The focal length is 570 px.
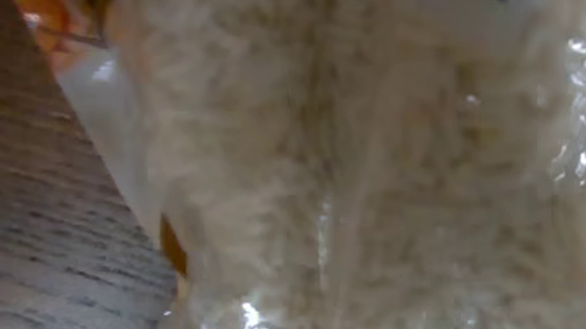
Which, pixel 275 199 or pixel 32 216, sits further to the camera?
pixel 32 216

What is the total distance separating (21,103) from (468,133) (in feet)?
0.231

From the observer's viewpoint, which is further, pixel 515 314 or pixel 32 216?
pixel 32 216

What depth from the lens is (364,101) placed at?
7.6 cm

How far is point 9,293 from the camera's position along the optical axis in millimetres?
116

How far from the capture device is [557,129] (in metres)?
0.071

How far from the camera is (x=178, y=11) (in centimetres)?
8.1

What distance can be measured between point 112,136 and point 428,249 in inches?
2.10

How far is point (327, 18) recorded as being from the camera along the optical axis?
78mm

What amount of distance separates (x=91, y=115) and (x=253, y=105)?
30 mm

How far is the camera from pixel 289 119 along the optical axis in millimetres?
81

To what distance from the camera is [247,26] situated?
0.079m

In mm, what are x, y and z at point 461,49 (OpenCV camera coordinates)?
(22, -15, 71)

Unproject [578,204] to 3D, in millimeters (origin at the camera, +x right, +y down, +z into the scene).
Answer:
(40, 5, 74)

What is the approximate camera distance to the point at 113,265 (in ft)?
0.358

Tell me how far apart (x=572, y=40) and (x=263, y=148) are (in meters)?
0.044

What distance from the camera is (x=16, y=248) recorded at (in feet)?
0.364

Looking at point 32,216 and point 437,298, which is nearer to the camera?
point 437,298

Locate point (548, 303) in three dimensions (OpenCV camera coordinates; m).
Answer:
(0.037, 0.020, 0.076)
